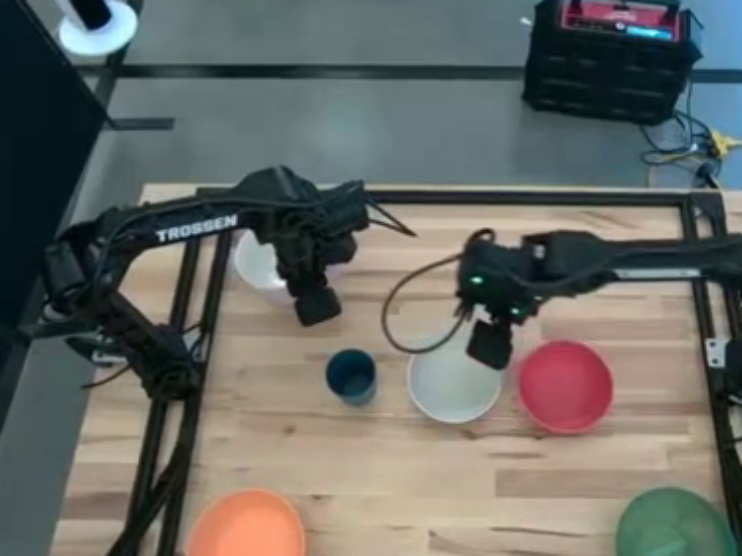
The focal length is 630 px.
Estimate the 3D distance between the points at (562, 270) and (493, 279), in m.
0.096
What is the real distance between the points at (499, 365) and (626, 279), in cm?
22.2
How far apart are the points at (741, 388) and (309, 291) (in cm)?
64.2
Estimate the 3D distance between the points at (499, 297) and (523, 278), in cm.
8.9
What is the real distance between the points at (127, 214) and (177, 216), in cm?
4.9
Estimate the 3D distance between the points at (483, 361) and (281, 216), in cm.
33.1
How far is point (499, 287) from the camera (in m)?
0.805
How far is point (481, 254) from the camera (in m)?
0.772
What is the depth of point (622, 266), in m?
0.721
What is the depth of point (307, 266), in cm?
88.9
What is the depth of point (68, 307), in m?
0.686
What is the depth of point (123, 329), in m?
0.809
